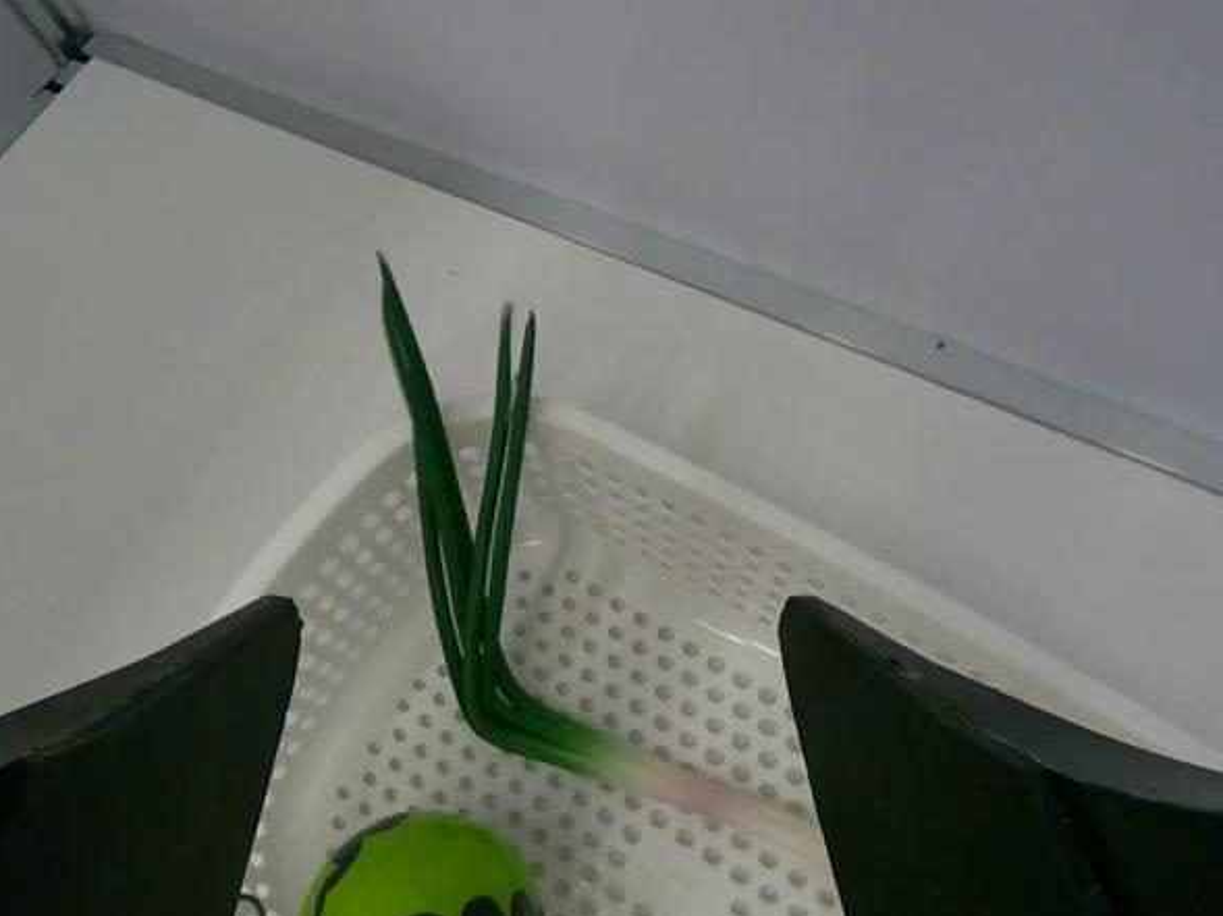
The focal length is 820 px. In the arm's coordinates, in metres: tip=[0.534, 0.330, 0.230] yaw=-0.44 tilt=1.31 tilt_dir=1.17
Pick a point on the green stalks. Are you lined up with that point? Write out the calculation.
Green stalks: pixel (466, 559)
Spot straight below the gripper: (603, 755)
Error right in the image ≈ -0.047 m
Error up in the image ≈ 0.065 m
Image right, in the arm's axes = (cos(yaw), sin(yaw)) = (cos(-0.44), sin(-0.44)) = (0.905, -0.426)
Image up, in the arm's axes = (-sin(yaw), cos(yaw)) = (0.426, 0.905)
Move = error right * image right + error up * image up = -0.047 * (0.905, -0.426) + 0.065 * (0.426, 0.905) = (-0.015, 0.079) m
New position = tip + move = (0.534, 0.330) + (-0.015, 0.079) = (0.519, 0.409) m
Distance to move = sqrt((-0.015)^2 + 0.079^2) = 0.080 m
Lined up (within 0.02 m)? 0.080 >= 0.02, so no
